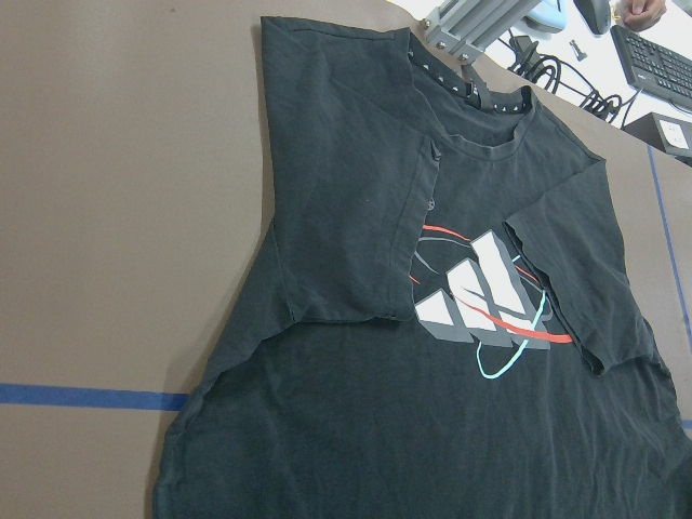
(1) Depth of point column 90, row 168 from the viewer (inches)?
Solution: 12 inches.
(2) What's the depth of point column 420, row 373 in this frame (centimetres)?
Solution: 39 centimetres.
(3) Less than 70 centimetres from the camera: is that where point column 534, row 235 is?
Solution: Yes.
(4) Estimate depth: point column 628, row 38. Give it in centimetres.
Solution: 107 centimetres.
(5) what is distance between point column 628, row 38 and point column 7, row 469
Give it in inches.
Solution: 50 inches.
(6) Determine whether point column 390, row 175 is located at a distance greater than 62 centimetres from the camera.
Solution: No.
